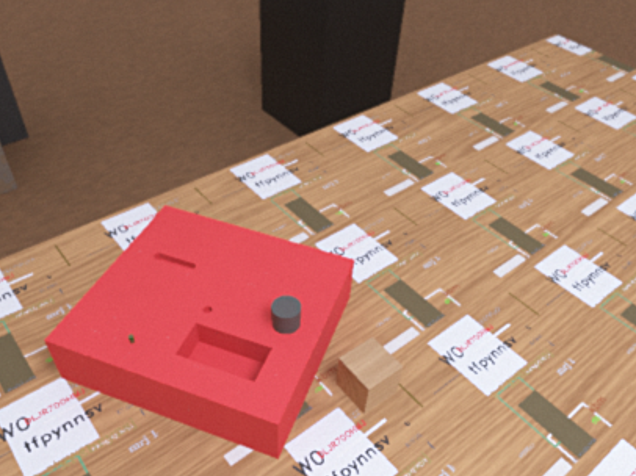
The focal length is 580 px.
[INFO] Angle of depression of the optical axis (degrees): 43°
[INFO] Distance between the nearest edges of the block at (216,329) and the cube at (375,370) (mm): 20 millimeters
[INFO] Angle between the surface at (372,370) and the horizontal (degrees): 0°
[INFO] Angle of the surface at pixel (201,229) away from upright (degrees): 90°
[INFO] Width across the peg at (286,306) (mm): 25 millimeters
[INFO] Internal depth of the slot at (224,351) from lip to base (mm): 26 millimeters
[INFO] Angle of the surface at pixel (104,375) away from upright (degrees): 0°
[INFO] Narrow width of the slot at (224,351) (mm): 35 millimeters
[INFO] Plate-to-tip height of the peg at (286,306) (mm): 21 millimeters
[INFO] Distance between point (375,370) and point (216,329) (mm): 137 millimeters
